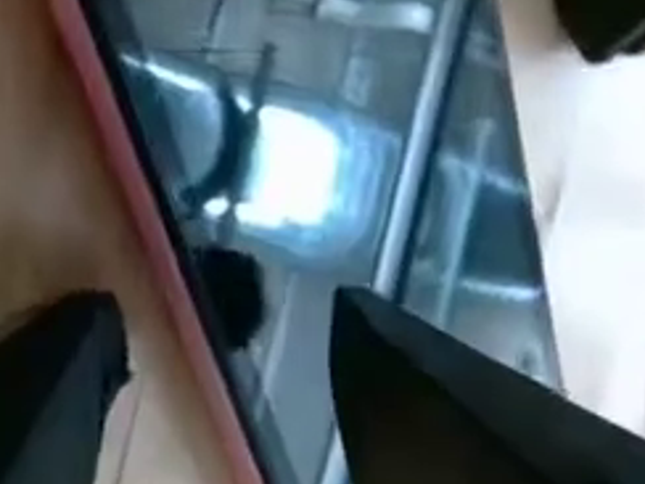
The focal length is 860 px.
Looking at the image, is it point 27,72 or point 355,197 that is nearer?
point 27,72

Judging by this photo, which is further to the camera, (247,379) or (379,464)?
(247,379)

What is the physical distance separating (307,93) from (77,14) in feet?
0.121

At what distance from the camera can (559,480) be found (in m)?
0.068

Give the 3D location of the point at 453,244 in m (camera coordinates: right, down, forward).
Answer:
(0.021, 0.000, 0.150)

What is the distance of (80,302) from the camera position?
96 mm

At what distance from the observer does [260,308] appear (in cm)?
11.6

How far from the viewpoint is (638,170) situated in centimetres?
21.5

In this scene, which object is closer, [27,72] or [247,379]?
[27,72]

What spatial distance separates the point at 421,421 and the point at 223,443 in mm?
50

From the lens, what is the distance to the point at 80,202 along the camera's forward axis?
0.098m

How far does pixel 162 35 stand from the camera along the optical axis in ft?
0.309

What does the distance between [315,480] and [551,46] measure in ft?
0.310

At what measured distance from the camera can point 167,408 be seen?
0.116m

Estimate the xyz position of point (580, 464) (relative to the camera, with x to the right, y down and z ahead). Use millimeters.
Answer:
(19, 16, 71)

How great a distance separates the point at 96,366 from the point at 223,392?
2.5cm

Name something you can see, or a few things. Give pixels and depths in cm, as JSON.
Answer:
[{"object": "phone", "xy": [318, 109], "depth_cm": 11.7}]

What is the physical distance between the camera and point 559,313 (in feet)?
0.650
